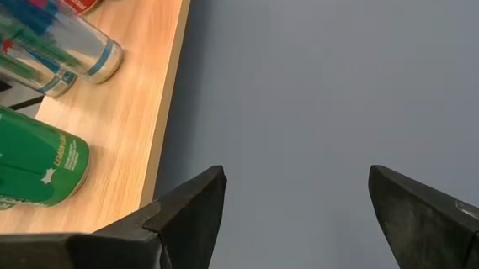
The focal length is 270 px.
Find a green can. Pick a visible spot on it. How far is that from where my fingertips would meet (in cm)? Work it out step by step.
Where the fingertips would meet: at (297, 180), depth ≈ 11.0 cm
Green can: at (44, 154), depth ≈ 21.3 cm
Forward = object depth - fingertip depth = 21.3 - 11.0 = 10.3 cm
Right of the fingertips ≈ -19.0 cm
Down from the fingertips ≈ -0.2 cm
Distance = sqrt(forward^2 + right^2 + down^2) = sqrt(10.3^2 + (-19.0)^2 + (-0.2)^2) = 21.6 cm
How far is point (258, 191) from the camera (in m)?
0.22
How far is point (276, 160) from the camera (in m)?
0.22
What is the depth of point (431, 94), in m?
0.20
